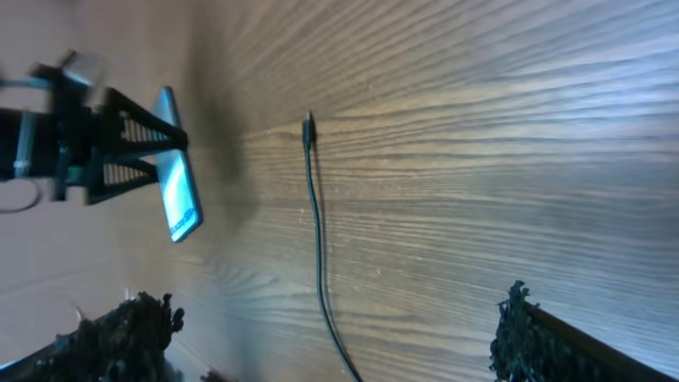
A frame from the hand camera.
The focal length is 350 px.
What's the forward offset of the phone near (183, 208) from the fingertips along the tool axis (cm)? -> About 23.1 centimetres along the axis.
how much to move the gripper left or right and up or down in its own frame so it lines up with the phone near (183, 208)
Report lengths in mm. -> Shift 155 millimetres left and 89 millimetres down.
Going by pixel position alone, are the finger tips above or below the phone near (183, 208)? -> In the image, the finger tips are below the phone near (183, 208).
